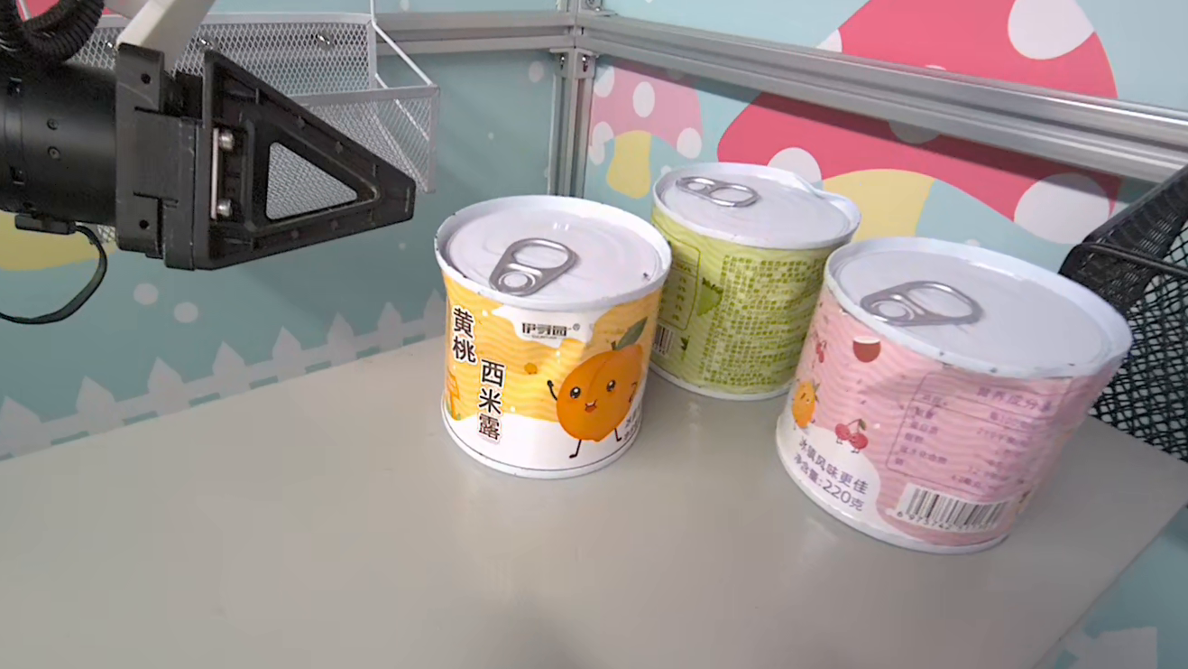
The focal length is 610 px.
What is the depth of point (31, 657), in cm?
14.5
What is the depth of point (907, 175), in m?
0.451
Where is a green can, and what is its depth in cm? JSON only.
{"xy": [746, 310], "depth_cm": 21.5}
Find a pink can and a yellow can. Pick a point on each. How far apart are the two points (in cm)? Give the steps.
Pink can: at (943, 413), depth ≈ 16.2 cm
Yellow can: at (553, 357), depth ≈ 17.2 cm
Difference in the image plane ≈ 10.5 cm
Depth difference = 17.2 − 16.2 = 1.0 cm
Distance = √(difference in the image plane² + depth difference²) = √(10.5² + 1.0²) = 10.5 cm
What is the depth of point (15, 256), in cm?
49.6
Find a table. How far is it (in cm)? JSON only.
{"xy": [145, 572], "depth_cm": 16.5}
